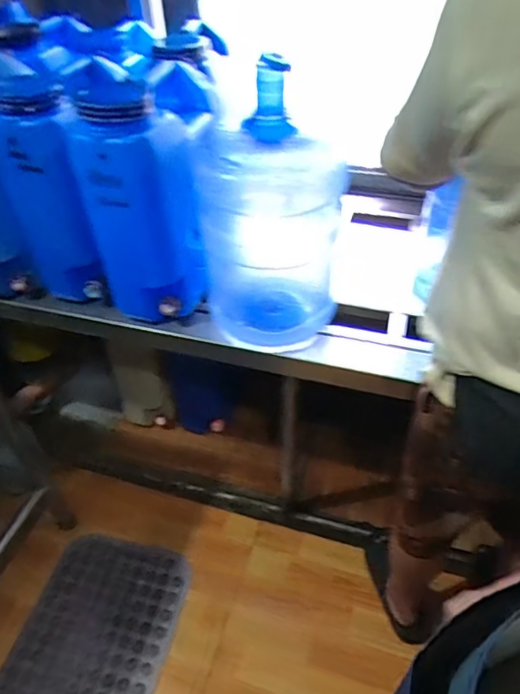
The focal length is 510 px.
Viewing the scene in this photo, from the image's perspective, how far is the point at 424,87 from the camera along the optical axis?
0.453 meters

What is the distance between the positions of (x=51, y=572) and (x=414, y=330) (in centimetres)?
106.8

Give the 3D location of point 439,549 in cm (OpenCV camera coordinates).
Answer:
(32.1, 36.1, 91.2)

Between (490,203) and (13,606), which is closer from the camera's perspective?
(490,203)

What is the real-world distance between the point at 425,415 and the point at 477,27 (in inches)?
19.72

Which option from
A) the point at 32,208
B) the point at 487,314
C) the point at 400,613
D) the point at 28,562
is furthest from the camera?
the point at 28,562

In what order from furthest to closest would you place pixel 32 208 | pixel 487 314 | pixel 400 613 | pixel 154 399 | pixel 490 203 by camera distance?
pixel 154 399, pixel 400 613, pixel 32 208, pixel 487 314, pixel 490 203

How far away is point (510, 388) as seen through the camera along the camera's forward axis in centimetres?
57.5

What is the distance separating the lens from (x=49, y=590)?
1.265 meters

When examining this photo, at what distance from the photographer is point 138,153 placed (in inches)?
31.68

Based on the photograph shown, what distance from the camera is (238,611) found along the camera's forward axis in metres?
1.217

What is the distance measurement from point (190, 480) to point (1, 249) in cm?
82.1

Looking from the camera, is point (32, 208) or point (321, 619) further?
point (321, 619)

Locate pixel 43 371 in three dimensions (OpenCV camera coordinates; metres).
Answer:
(-0.672, 0.076, 1.586)

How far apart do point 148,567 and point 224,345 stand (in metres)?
0.670

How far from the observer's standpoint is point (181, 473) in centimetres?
151.5

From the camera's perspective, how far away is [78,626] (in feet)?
3.974

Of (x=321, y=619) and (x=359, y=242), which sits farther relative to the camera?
(x=359, y=242)

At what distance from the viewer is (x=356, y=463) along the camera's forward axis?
56.38 inches

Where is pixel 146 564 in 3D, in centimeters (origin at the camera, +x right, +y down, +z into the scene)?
(-29.0, 55.6, 130.7)

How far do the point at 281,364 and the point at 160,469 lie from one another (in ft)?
2.336

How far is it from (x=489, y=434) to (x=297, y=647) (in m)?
0.838

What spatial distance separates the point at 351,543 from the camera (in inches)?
52.65
